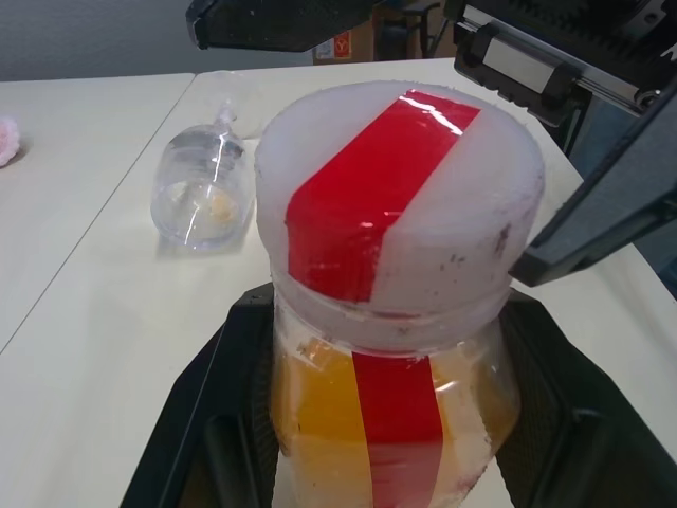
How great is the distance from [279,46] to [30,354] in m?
0.235

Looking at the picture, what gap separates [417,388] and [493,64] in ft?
0.302

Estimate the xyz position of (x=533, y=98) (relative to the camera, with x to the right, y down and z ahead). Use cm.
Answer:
(5.1, -4.2, 11.1)

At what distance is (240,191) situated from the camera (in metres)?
0.304

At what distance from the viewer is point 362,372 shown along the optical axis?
6.2cm

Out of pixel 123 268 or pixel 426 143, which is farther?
pixel 123 268

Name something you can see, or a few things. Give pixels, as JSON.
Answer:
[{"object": "cap", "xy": [401, 202]}, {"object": "red strip", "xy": [370, 202]}]

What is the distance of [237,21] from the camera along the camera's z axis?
99 millimetres

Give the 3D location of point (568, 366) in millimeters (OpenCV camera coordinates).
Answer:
(34, 17, 62)

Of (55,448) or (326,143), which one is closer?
(326,143)

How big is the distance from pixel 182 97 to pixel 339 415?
1.738 feet

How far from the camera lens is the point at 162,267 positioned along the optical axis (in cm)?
28.4

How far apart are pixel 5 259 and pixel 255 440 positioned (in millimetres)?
333

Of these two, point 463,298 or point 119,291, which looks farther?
point 119,291

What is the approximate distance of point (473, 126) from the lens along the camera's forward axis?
6.3 centimetres

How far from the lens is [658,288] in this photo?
0.260 meters

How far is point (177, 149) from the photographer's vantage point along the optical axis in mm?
301

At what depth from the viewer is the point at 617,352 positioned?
22.8 cm
